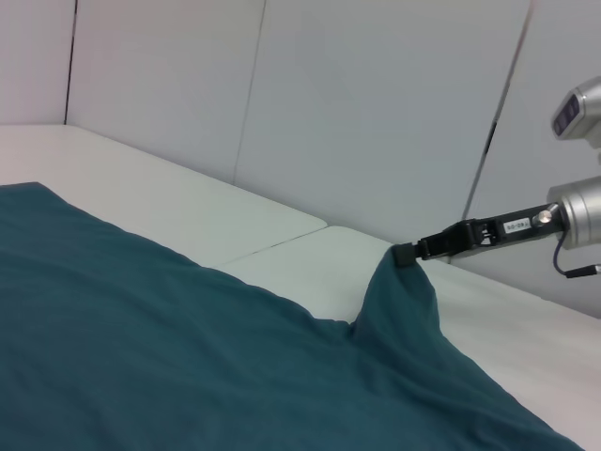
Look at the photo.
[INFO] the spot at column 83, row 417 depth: 33.4cm
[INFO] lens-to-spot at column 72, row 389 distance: 35.6cm
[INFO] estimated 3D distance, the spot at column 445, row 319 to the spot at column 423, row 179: 25.7cm
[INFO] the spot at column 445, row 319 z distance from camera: 59.8cm
